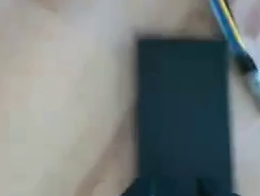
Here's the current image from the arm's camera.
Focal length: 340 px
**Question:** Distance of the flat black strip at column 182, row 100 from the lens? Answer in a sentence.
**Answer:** The camera sees the flat black strip at column 182, row 100 at a depth of 0.17 metres.

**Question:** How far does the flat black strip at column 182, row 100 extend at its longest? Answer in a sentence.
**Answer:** The maximum extent of the flat black strip at column 182, row 100 is roughly 0.07 metres.

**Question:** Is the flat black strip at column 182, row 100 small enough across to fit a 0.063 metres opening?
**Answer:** yes

